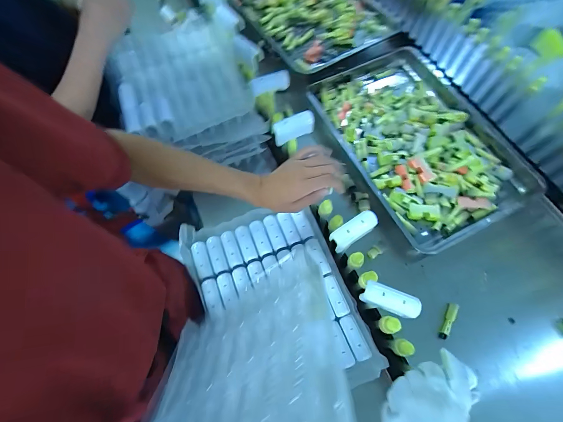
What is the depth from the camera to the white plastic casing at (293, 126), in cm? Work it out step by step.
Edges: (274, 136), (314, 119)
Physical size across the line of sight ≈ 8.3 cm
Size in pixels = √((314 - 274)² + (136 - 119)²) = 43 px
Focal length ≈ 280 px
Distance from the camera = focal length · physical size / size in pixels = 280 · 8.3 / 43 = 54.0 cm
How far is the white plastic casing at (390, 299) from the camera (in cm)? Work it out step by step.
Edges: (364, 290), (421, 312)
Physical size across the line of sight ≈ 8.6 cm
Size in pixels = √((421 - 364)² + (312 - 290)²) = 61 px
Distance from the camera = focal length · physical size / size in pixels = 280 · 8.6 / 61 = 39.5 cm
